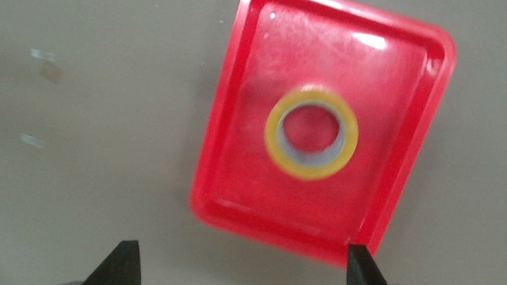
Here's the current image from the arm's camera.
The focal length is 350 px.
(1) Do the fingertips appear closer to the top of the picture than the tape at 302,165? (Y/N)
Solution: N.
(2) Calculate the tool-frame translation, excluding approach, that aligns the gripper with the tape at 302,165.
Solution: Right 5.5 cm and down 2.6 cm.
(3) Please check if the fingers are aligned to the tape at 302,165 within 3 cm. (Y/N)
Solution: N.
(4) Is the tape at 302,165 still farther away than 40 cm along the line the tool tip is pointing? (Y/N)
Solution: N.
